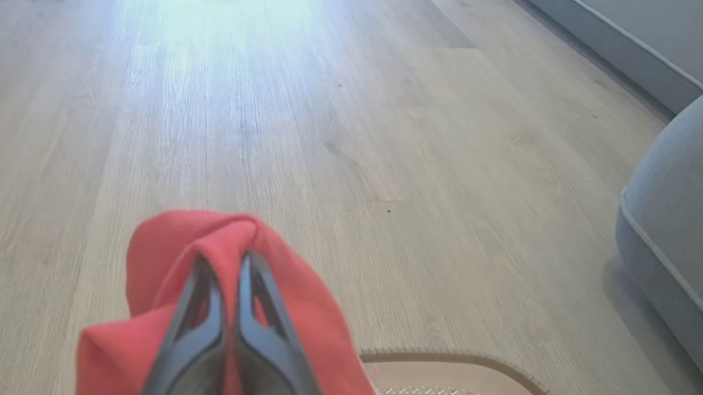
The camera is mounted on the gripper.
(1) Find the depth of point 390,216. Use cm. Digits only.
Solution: 83.3
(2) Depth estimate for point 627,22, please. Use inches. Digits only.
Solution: 51.3
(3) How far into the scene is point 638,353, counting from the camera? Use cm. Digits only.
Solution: 70.9
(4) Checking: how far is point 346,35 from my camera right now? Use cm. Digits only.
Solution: 137.2
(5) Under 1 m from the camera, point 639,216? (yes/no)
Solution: Yes
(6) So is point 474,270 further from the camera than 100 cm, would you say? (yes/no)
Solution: No
